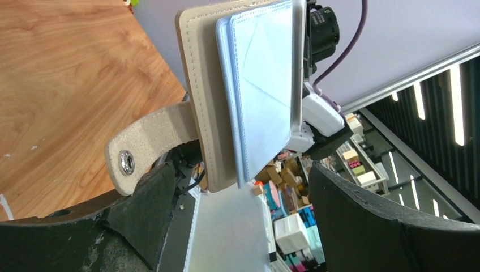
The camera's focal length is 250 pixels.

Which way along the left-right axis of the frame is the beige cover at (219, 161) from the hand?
left
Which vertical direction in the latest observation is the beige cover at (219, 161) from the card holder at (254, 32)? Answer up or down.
down
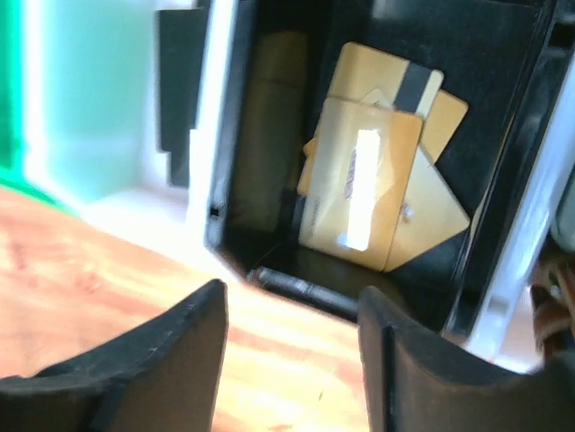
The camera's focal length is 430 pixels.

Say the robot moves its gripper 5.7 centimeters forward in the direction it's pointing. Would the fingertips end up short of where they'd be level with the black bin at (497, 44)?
yes
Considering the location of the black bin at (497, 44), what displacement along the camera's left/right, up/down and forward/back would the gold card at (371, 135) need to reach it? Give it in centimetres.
5.4 centimeters to the right, then 3.5 centimeters up, then 3.1 centimeters back
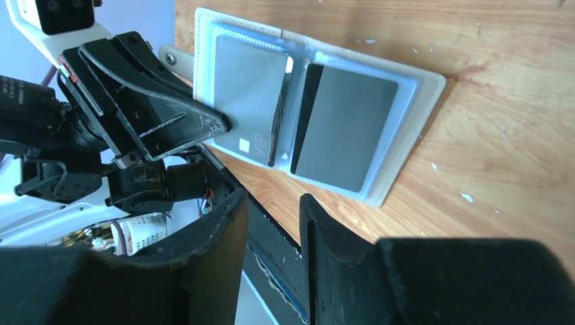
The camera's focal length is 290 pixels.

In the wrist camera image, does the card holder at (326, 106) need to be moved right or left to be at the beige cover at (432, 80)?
right
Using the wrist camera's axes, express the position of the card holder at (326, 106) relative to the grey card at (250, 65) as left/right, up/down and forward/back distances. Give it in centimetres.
4.8 centimeters to the right, then 2.6 centimeters down, then 0.1 centimeters back
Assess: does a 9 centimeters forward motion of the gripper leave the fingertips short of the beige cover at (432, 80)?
no
